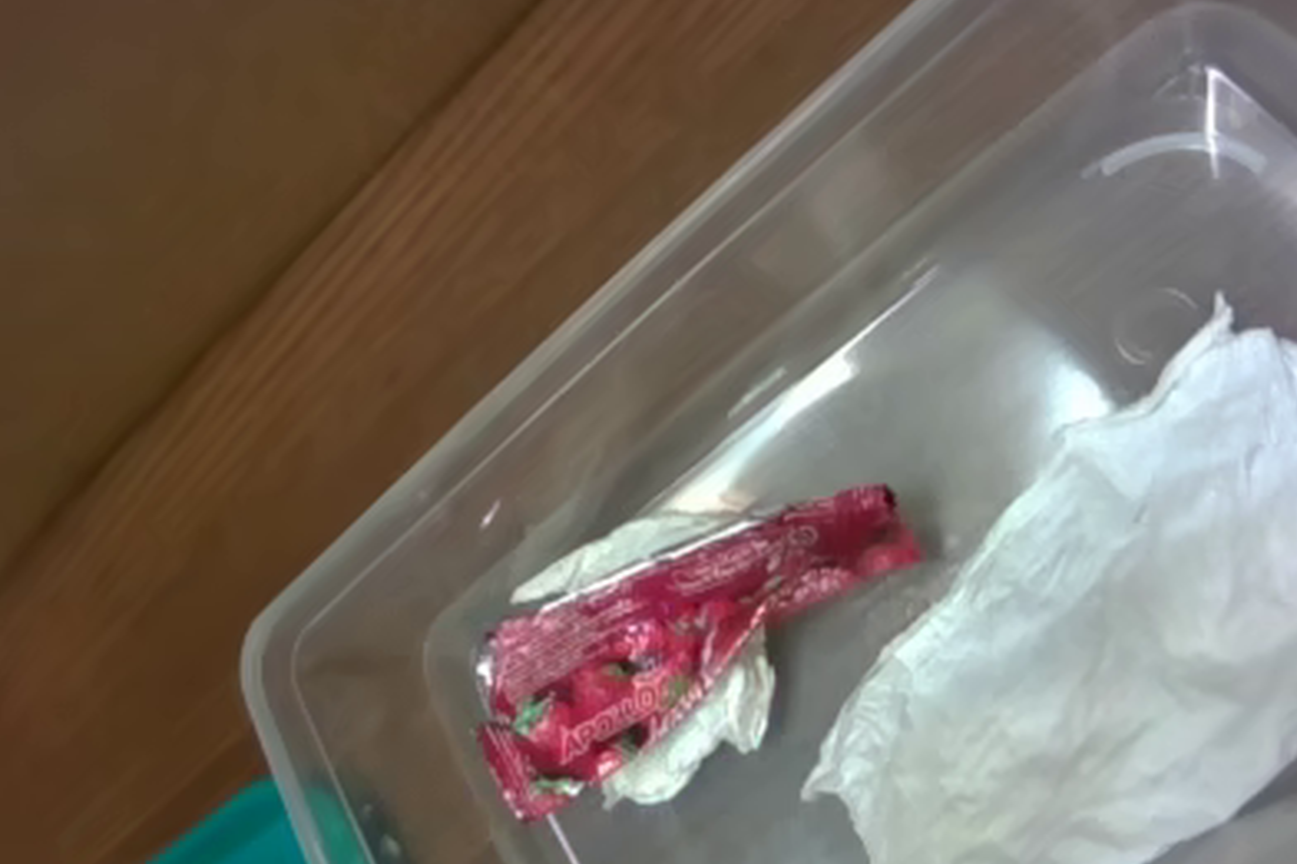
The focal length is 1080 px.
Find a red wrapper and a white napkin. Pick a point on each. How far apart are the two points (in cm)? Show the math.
Red wrapper: pixel (603, 663), depth ≈ 31.5 cm
White napkin: pixel (1242, 534), depth ≈ 26.2 cm
Offset in the image plane ≈ 15.9 cm
Depth offset = 31.5 - 26.2 = 5.3 cm
Straight-line distance = sqrt(offset in the image plane^2 + depth offset^2) = sqrt(15.9^2 + 5.3^2) = 16.8 cm
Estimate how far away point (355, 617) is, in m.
0.327
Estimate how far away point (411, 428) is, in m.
0.422
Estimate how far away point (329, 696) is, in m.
0.327
